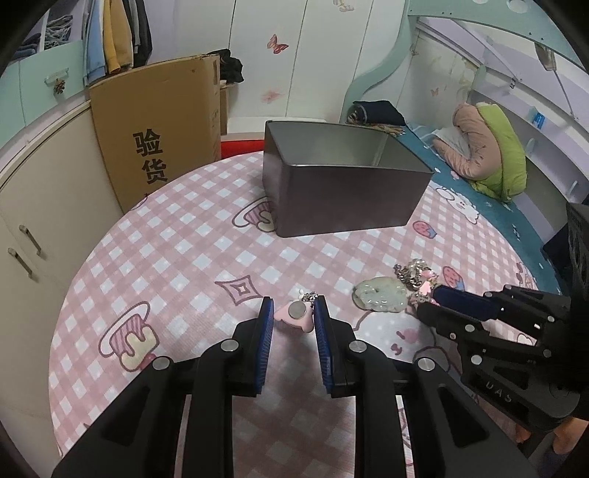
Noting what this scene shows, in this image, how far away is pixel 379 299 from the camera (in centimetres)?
15.8

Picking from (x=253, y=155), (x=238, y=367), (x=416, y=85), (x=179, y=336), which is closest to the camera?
(x=238, y=367)

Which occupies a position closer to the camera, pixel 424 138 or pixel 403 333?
pixel 403 333

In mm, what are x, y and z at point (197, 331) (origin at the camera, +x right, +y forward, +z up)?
(-64, 131, -55)

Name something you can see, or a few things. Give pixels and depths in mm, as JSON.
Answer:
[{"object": "open dark metal tin", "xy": [338, 184], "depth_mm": 162}, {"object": "pink checked cartoon cloth", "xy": [184, 265], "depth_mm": 161}, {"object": "cardboard box", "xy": [154, 133], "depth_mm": 595}]

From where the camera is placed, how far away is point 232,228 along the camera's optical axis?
19.3 centimetres

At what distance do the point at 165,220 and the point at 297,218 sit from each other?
0.125m

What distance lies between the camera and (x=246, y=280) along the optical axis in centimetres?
16.2

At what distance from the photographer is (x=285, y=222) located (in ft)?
0.590

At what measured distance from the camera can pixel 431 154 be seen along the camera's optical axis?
122.8cm

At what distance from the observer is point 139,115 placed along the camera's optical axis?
52.6cm

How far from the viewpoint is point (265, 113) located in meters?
1.308

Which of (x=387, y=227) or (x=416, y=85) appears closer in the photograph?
(x=387, y=227)

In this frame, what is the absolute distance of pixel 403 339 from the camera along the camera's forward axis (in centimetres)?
14.3

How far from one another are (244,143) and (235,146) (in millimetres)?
52

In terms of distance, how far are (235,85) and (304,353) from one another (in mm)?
1484

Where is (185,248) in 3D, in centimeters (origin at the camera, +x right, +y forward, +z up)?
(-9.1, 17.2, -0.2)

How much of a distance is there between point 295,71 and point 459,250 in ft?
4.678
